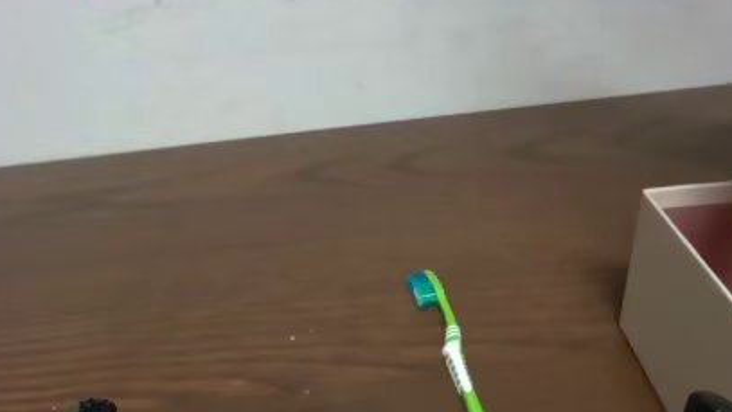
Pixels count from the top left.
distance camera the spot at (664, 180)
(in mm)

The spot at (664, 180) lies at roughly 471 millimetres from the camera.

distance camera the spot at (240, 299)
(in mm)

The spot at (240, 299) lies at roughly 397 millimetres from the camera.

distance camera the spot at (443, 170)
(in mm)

The spot at (443, 170) lies at roughly 524 millimetres from the camera.

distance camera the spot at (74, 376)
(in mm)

The spot at (74, 376) lies at roughly 350 millimetres from the camera.

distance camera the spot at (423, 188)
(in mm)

The spot at (423, 188) lies at roughly 499 millimetres from the camera.

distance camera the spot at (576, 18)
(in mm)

The spot at (576, 18) lies at roughly 582 millimetres from the camera.

